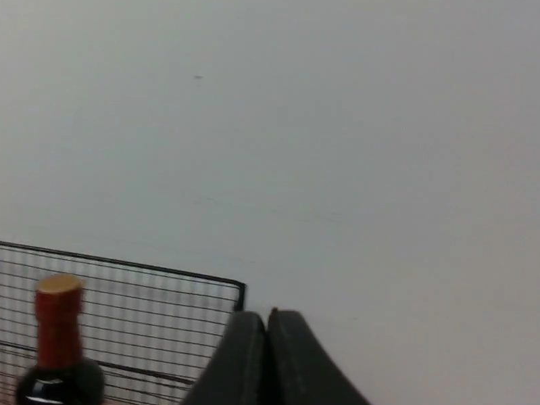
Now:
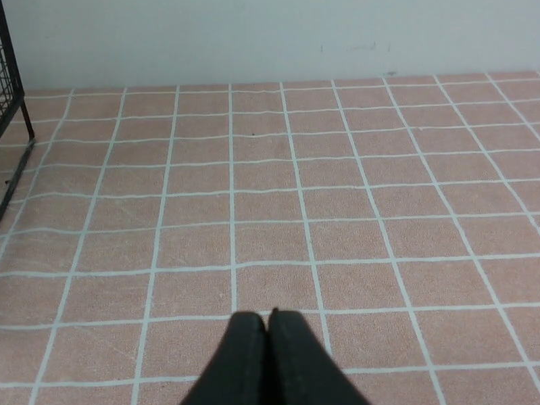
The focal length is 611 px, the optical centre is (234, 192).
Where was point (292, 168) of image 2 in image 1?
out of view
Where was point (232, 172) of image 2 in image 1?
out of view
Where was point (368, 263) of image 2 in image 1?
out of view
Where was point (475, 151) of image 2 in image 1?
out of view
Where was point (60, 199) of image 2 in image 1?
out of view
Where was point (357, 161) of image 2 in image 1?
out of view
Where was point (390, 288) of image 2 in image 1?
out of view
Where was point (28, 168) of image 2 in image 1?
out of view
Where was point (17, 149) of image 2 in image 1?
out of view
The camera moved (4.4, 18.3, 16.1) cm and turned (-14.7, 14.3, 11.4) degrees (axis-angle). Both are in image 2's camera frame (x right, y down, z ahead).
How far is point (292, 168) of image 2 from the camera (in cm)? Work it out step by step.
In image 1: out of view, so can't triangulate
Depth by eye ≈ 55.0 cm
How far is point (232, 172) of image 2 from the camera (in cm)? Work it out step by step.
In image 1: out of view, so can't triangulate
Depth by eye ≈ 54.6 cm
